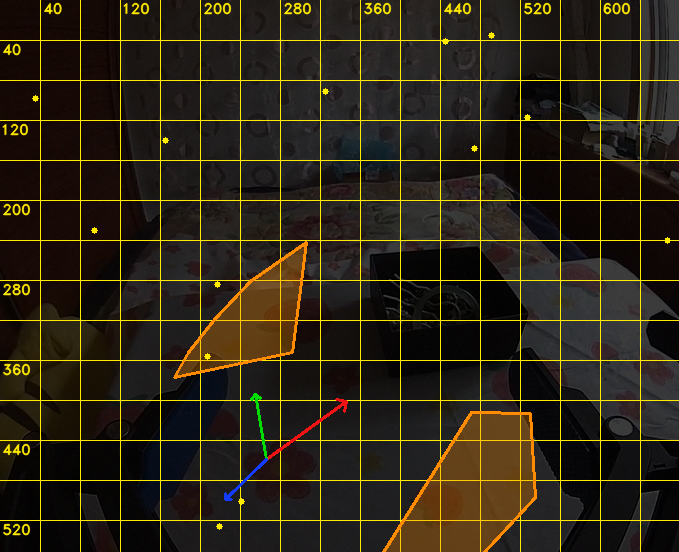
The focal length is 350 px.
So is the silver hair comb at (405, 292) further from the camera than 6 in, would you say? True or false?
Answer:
True
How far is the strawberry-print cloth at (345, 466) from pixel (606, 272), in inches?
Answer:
About 17.8 in
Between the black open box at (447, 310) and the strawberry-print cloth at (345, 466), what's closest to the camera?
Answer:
The strawberry-print cloth
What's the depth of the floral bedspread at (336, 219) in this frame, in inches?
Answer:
About 49.6 in
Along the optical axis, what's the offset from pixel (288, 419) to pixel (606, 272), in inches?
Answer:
About 5.4 in
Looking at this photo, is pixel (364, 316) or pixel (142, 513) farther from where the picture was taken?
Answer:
Pixel (364, 316)
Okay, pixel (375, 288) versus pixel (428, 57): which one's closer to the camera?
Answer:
Pixel (375, 288)
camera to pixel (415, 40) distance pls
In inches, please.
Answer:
About 67.1 in
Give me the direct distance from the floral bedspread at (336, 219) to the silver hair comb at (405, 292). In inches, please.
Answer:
About 35.5 in
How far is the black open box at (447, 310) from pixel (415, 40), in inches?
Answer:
About 78.4 in
